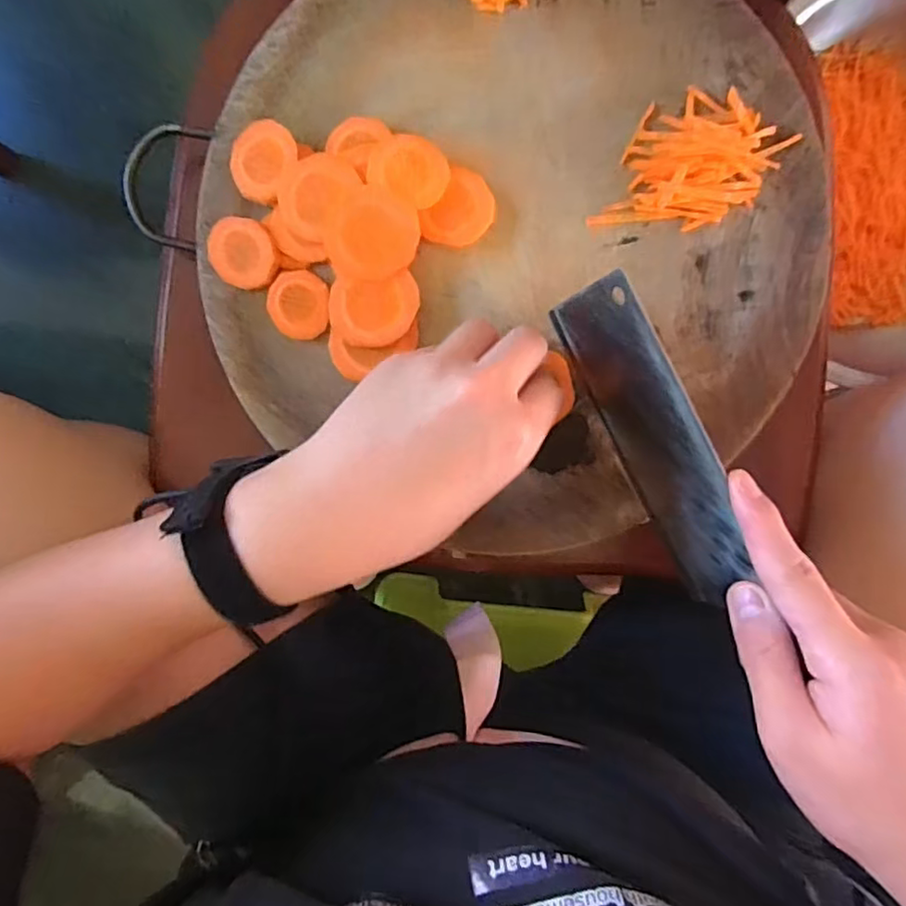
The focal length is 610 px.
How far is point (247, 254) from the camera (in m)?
0.336
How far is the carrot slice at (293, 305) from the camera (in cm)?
34.1
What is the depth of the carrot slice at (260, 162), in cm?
32.8
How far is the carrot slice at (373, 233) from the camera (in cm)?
32.6
